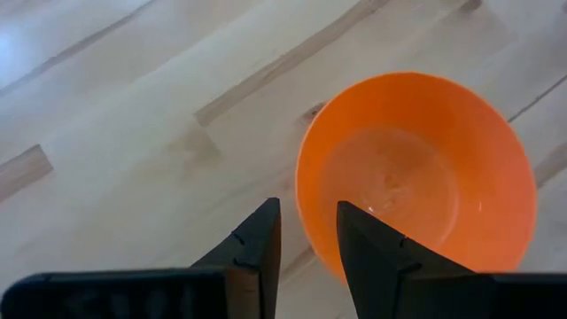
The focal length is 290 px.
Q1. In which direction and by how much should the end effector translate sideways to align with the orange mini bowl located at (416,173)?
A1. Laterally, the orange mini bowl located at (416,173) lies away from the gripper tips by 7.5 cm to the right.

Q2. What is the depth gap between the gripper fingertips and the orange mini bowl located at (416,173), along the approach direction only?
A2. Along the tool axis, the orange mini bowl located at (416,173) sits beyond the tool tip by 7.8 cm.

